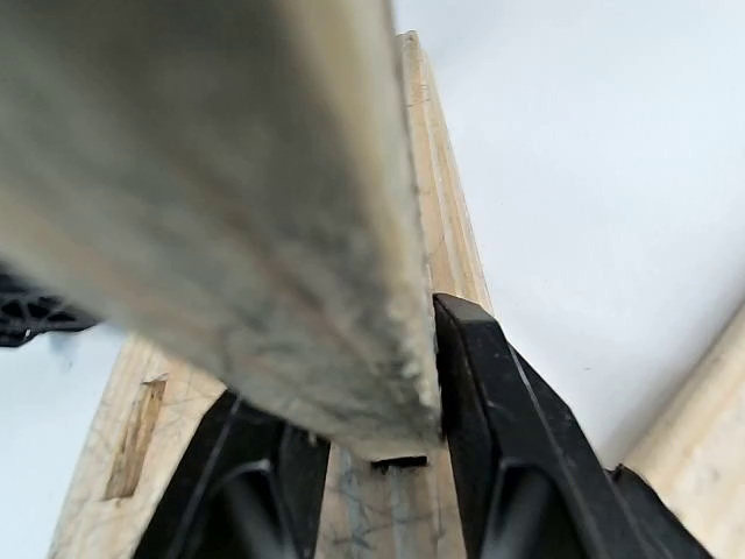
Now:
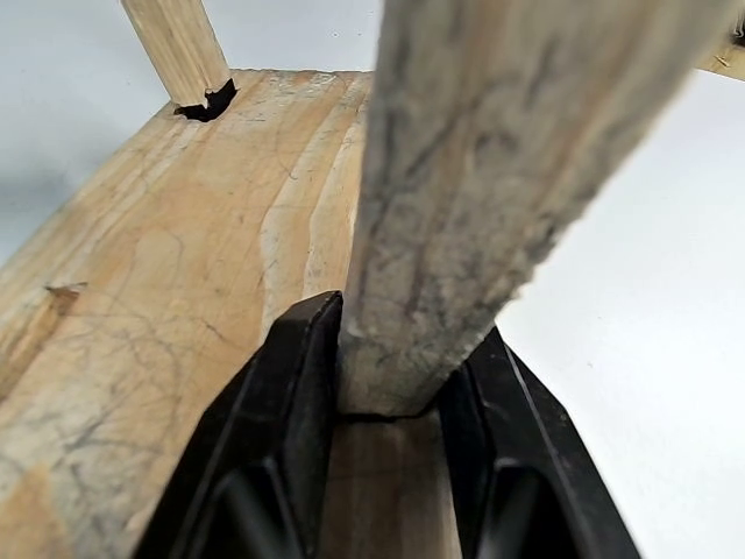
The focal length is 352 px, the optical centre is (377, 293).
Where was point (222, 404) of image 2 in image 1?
on the gripper
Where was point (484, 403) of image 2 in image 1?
on the gripper
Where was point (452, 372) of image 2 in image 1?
on the gripper
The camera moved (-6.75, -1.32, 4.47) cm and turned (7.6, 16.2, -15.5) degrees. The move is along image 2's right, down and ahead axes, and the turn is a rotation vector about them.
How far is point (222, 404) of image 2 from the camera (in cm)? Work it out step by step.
In image 1: it moves with the camera, so can't triangulate
Estimated depth: about 5.8 cm
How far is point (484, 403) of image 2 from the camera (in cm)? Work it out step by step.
In image 1: it moves with the camera, so can't triangulate
Estimated depth: about 5.7 cm
